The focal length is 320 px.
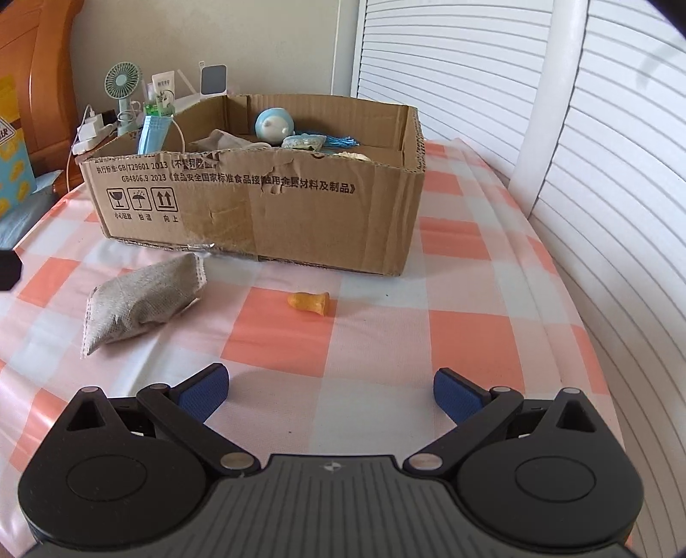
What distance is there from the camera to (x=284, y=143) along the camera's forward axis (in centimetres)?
30.7

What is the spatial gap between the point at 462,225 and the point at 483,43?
14.62 inches

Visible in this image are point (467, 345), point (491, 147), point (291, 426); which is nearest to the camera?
point (291, 426)

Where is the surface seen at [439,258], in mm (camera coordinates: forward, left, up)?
(228, -79, 29)

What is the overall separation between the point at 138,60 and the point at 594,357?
1.154m

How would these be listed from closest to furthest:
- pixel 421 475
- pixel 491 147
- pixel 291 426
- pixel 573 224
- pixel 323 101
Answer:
pixel 421 475 → pixel 291 426 → pixel 573 224 → pixel 323 101 → pixel 491 147

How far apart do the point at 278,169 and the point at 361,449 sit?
149 millimetres

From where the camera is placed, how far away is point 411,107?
0.326 m

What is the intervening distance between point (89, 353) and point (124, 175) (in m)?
0.124

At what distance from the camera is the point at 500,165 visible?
40.9 cm

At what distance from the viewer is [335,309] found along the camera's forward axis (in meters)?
0.191

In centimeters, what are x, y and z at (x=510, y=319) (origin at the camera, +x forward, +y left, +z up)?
(18.7, -11.6, -1.5)

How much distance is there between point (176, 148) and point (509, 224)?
0.359 m

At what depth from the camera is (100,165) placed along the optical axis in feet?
0.571

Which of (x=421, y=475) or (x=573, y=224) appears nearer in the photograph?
(x=421, y=475)

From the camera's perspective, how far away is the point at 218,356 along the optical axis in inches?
6.38

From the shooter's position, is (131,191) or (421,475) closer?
(421,475)

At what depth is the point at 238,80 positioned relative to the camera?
0.784 metres

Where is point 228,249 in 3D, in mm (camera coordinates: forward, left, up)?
(214, 73, 33)

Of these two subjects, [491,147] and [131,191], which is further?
[491,147]

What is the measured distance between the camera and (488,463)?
1.99 inches

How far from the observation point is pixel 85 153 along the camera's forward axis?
1.874 ft

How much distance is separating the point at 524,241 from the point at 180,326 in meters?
0.287
